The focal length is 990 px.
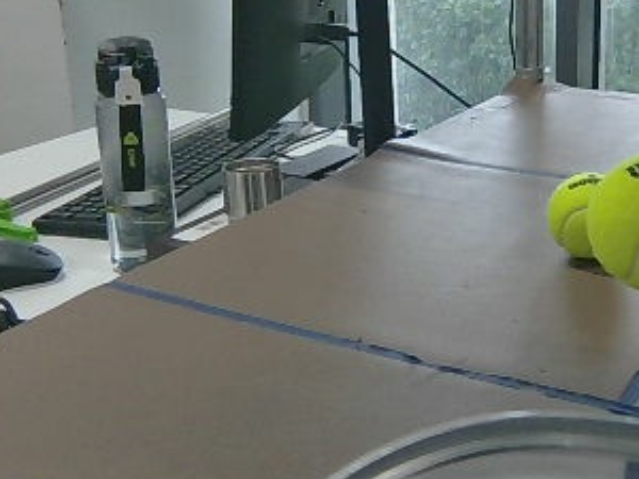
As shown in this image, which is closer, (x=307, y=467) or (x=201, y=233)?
(x=307, y=467)

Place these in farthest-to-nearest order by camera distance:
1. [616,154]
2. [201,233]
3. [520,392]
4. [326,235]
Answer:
[616,154] > [201,233] > [326,235] > [520,392]

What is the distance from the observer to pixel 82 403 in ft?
2.01

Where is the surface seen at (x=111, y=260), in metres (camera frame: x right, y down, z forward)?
(-0.220, 0.021, 1.108)

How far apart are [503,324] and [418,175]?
0.36 metres

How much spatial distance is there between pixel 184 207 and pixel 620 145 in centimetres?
53.9

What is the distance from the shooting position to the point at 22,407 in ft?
2.01

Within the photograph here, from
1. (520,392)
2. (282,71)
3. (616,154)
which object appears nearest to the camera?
(520,392)

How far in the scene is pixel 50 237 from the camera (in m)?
1.21

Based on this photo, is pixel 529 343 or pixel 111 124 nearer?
pixel 529 343

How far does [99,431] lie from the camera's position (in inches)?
22.81

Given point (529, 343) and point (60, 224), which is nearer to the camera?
point (529, 343)

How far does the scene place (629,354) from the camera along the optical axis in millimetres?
618

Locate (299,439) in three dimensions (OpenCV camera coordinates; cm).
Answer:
(-1.0, 10.8, 55.5)

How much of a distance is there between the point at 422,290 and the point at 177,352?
18.2cm

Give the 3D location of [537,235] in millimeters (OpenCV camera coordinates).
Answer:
(184, -3, 828)

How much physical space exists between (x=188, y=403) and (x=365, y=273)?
0.699 ft

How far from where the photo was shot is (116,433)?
57.8 cm

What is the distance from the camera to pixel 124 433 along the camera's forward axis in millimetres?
577

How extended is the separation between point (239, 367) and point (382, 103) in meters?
0.68

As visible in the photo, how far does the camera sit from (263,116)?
3.607 ft

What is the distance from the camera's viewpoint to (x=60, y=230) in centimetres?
121.4

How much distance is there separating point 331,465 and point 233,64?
59.0 centimetres
